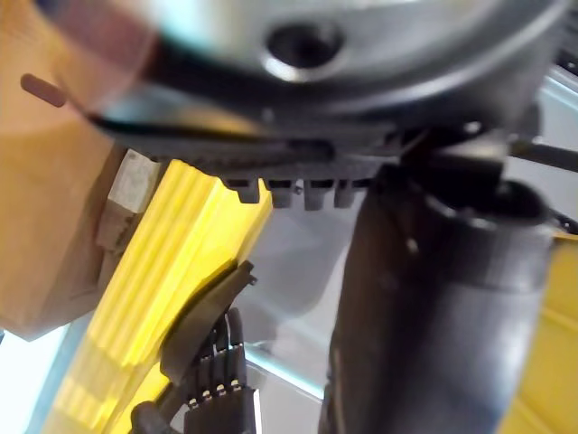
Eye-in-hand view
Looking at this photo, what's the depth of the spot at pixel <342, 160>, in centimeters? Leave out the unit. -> 6.2
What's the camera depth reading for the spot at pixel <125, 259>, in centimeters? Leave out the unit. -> 25.2
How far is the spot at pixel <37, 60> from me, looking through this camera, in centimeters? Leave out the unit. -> 40.1
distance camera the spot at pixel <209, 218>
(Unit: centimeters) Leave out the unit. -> 25.2
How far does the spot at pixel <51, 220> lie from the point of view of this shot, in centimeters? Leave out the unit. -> 41.9
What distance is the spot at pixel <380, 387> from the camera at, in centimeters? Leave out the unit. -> 6.0
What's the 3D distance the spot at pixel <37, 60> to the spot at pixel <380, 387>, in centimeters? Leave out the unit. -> 62.3
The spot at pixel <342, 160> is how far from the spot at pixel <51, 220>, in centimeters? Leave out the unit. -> 53.5
